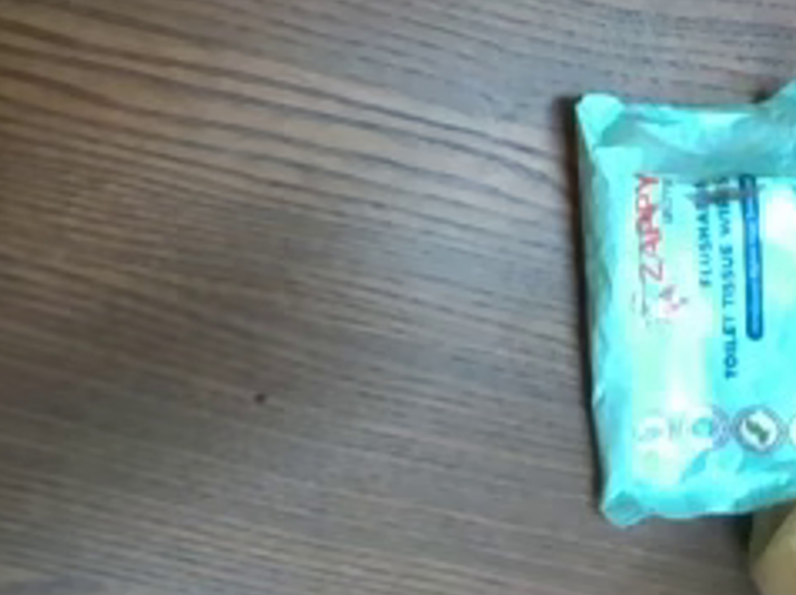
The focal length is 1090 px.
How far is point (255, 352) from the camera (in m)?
0.322
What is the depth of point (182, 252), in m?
0.317
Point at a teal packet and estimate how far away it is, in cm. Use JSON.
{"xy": [714, 178], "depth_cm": 30.6}
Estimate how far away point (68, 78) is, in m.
0.309
